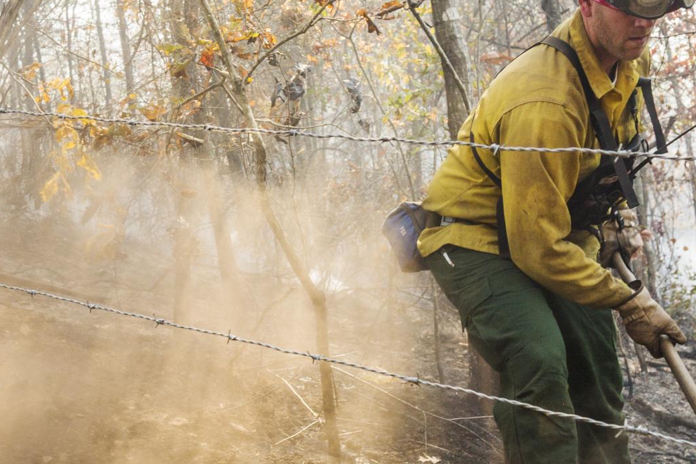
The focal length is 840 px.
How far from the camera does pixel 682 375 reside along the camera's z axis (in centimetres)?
319

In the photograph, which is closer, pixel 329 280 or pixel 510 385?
pixel 510 385

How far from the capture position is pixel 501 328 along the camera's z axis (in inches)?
131

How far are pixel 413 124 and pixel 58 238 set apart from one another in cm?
507

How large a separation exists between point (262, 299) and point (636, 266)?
13.3 ft

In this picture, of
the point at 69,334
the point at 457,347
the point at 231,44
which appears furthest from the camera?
the point at 457,347

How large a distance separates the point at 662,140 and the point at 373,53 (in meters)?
12.1

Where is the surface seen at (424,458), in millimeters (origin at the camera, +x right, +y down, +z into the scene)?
(467, 1424, 5189)

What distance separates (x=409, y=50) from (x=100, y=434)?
8.67 meters

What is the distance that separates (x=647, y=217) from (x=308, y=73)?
4407 mm

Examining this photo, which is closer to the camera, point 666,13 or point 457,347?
point 666,13

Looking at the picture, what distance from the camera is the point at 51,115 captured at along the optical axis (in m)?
3.87

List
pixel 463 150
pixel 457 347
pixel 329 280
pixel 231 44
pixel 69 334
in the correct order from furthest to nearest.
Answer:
pixel 329 280 > pixel 457 347 > pixel 69 334 > pixel 231 44 > pixel 463 150

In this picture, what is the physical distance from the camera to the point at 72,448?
4.59 m

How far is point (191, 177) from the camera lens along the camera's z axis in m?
7.57

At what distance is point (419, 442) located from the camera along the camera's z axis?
17.9ft

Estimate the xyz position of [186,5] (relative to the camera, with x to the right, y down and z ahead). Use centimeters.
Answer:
(-139, -189, 724)

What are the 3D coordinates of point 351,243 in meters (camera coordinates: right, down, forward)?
(0.01, 0.19, 12.01)

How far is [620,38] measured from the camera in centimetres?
328

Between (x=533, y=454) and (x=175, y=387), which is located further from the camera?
(x=175, y=387)

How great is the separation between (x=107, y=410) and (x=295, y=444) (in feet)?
4.16

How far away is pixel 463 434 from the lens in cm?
567

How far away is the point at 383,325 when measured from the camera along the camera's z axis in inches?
340
